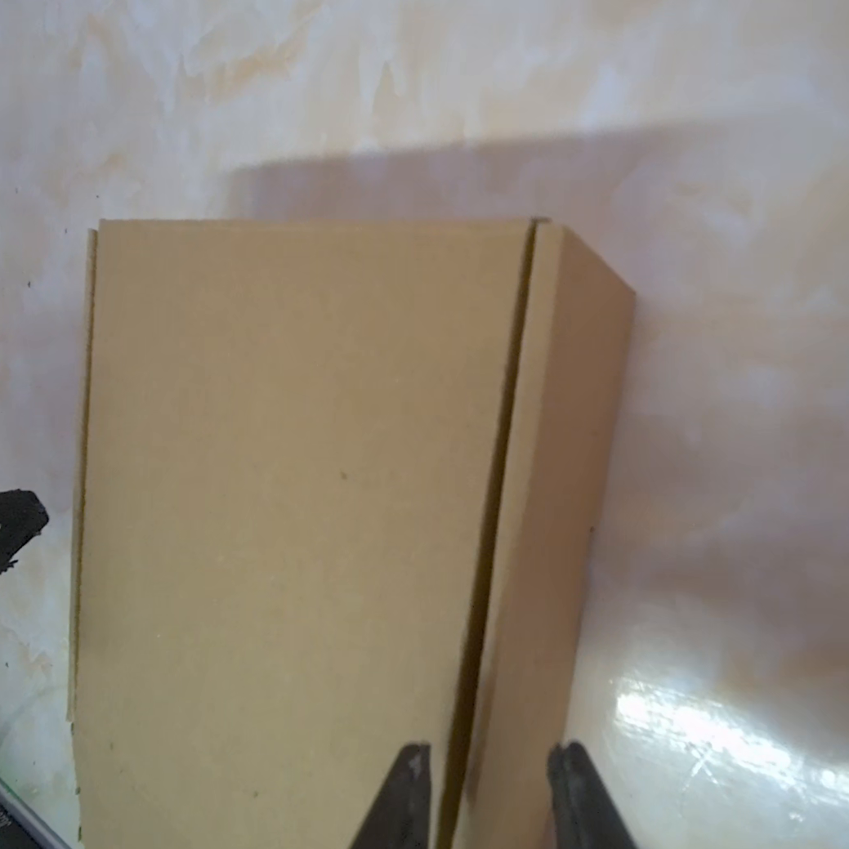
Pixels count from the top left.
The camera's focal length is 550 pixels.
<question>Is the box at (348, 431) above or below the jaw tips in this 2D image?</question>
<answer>above</answer>
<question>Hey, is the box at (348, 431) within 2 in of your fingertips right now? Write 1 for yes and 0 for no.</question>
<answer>0</answer>
